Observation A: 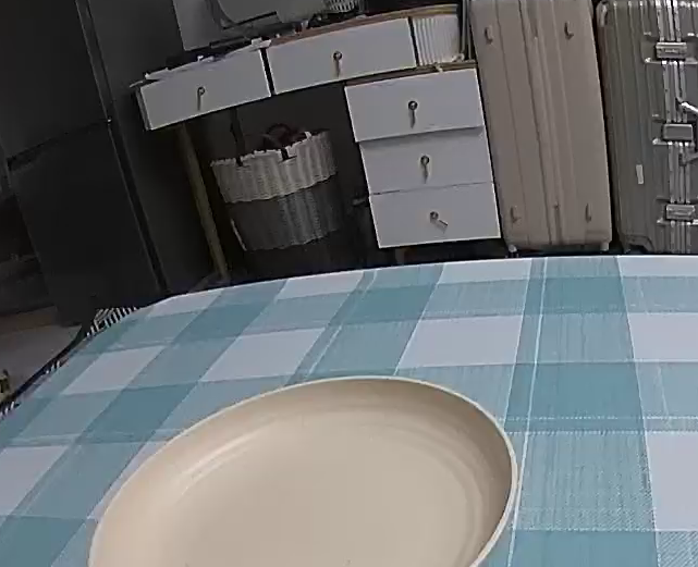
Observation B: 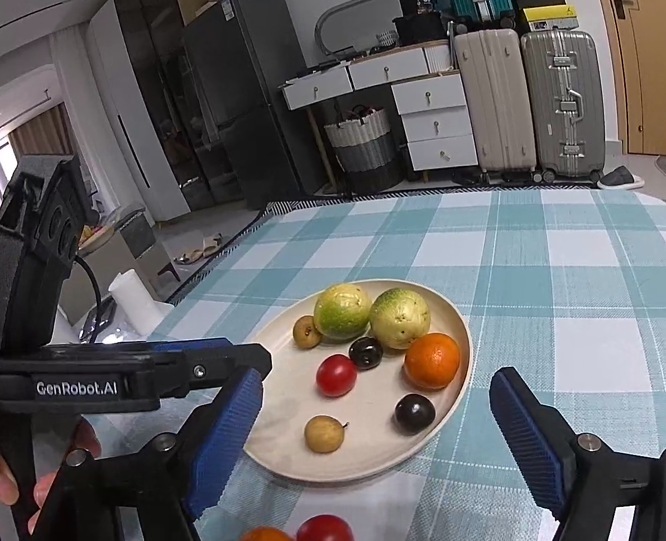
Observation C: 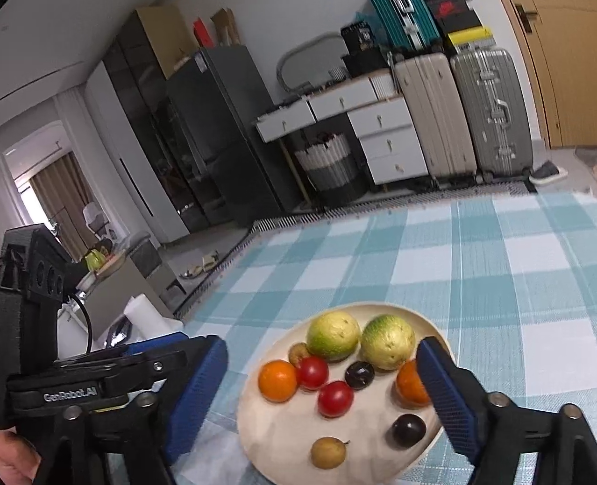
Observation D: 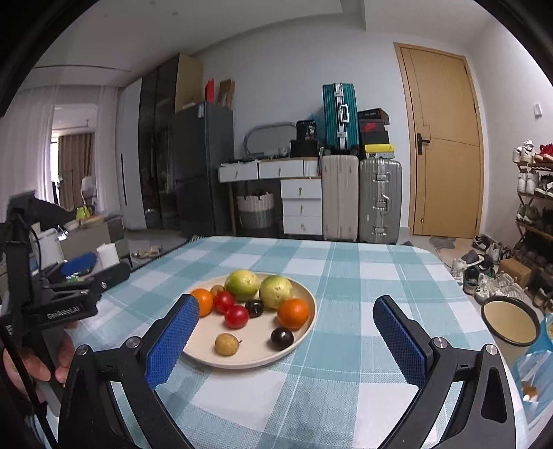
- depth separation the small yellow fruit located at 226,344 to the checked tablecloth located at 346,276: 18 cm.
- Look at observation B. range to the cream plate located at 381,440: 21 cm.
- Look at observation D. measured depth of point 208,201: 196 cm.
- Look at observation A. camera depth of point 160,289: 210 cm.
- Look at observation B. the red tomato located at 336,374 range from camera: 24 cm.
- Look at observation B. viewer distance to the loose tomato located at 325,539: 14 cm.
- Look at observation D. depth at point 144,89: 189 cm.
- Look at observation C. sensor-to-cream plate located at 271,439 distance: 21 cm.
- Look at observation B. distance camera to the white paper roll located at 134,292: 62 cm.
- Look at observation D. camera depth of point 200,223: 208 cm.
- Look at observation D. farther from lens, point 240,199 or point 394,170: Point 240,199.
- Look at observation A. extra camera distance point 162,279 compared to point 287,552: 182 cm.
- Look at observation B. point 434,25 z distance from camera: 126 cm.
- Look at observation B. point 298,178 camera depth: 203 cm.
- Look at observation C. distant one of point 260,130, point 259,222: Point 259,222.
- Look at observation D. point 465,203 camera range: 163 cm.
